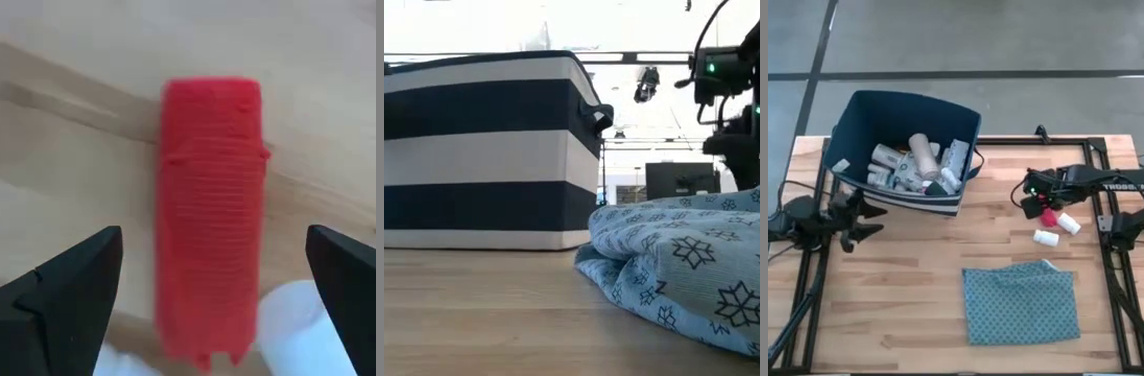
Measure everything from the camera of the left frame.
<question>Give the along-axis distance from the fingertip plane to the red tube at (209, 209). I need it in millimetres.</question>
<answer>Approx. 21 millimeters</answer>
<question>How far above or below the gripper's pointing line does the red tube at (209, 209) sit in the in-hand camera? I need it in millimetres.</question>
<answer>Up: 4 millimeters</answer>
<question>Please report the left/right offset of the red tube at (209, 209) from the gripper. I need it in millimetres.</question>
<answer>Left: 4 millimeters</answer>
